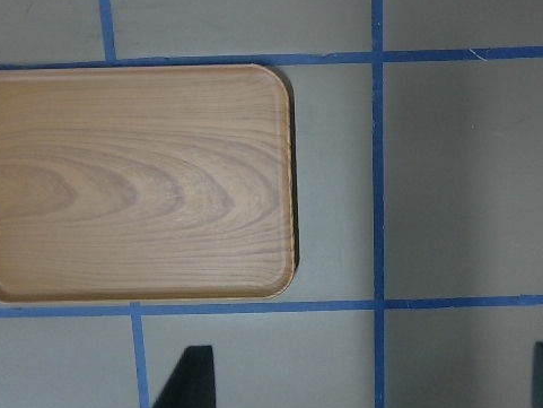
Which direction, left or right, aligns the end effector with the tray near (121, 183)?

left

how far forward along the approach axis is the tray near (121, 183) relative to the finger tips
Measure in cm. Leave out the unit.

33.8

